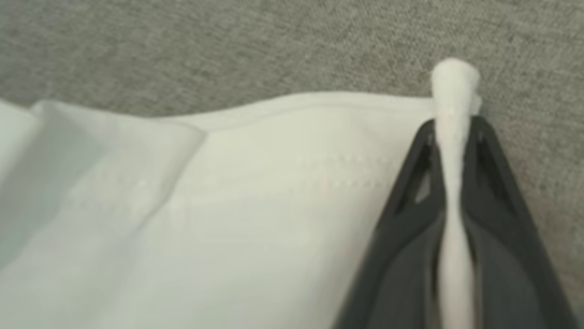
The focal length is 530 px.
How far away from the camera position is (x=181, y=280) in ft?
0.332

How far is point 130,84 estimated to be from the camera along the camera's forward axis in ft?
0.410

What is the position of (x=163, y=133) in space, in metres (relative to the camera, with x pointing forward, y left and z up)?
(0.116, 0.025, 0.007)

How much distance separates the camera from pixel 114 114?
0.122 meters

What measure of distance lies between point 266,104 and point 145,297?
0.129 ft

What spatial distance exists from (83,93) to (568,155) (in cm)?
10.2

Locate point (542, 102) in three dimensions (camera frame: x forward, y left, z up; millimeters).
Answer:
(88, -45, 11)

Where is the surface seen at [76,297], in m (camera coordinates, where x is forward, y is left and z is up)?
(0.106, 0.035, -0.022)

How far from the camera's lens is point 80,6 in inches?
5.71

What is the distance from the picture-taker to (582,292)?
0.242ft

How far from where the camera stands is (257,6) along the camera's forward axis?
124 millimetres

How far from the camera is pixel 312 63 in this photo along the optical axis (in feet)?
0.361

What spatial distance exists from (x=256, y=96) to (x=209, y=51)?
0.060 ft

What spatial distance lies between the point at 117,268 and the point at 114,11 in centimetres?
6.6

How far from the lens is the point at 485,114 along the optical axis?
0.300 feet

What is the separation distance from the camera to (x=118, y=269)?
0.347ft
